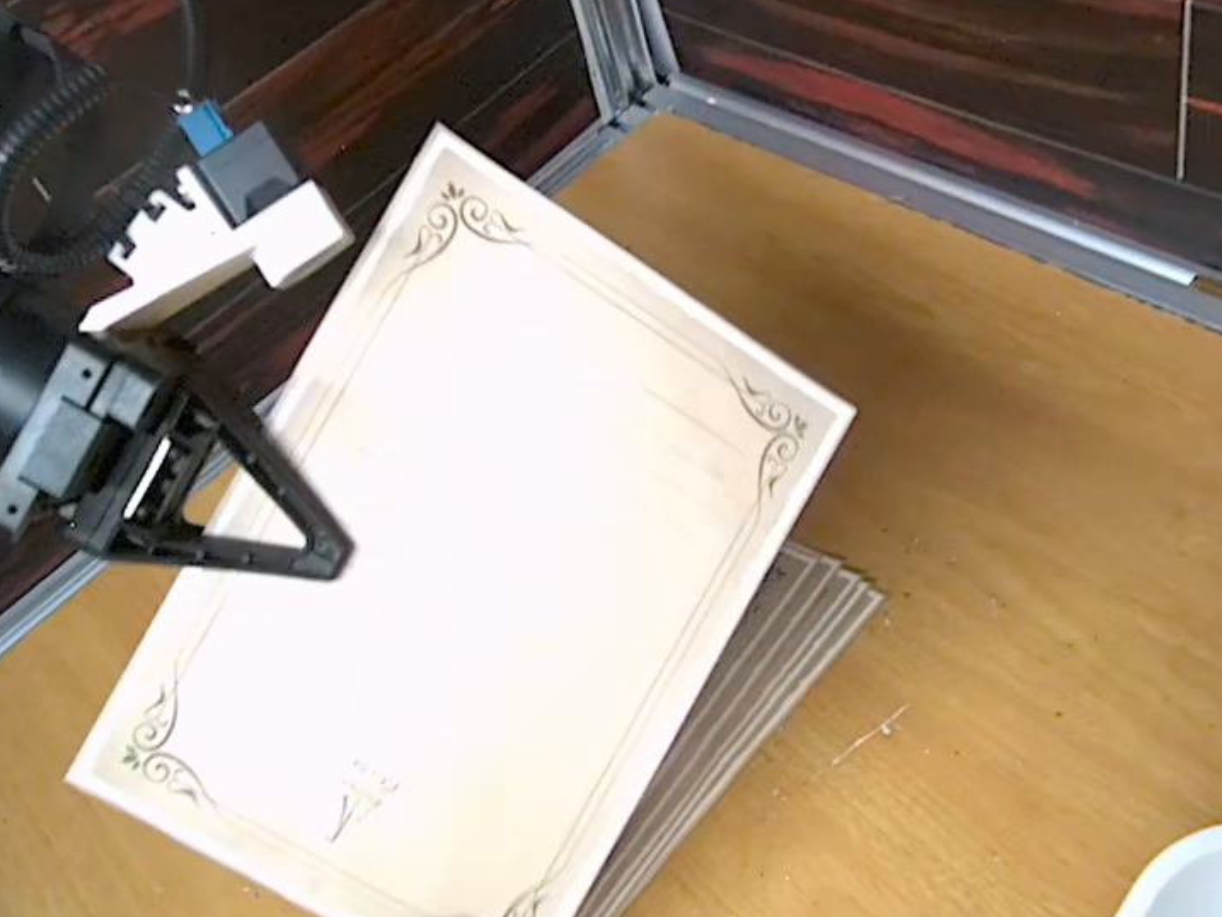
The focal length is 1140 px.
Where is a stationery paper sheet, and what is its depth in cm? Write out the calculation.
Pixel: (404, 730)
Opposite edges: (291, 897), (647, 270)
Size in the image = √((647 − 291)² + (897 − 270)²) = 721 px
Real size ≈ 25.4 cm
Distance = focal length × real size / size in the image = 1140 × 25.4 / 721 = 40.2 cm
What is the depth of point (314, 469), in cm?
41.2
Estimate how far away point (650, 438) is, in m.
0.43
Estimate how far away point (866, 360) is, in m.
0.67
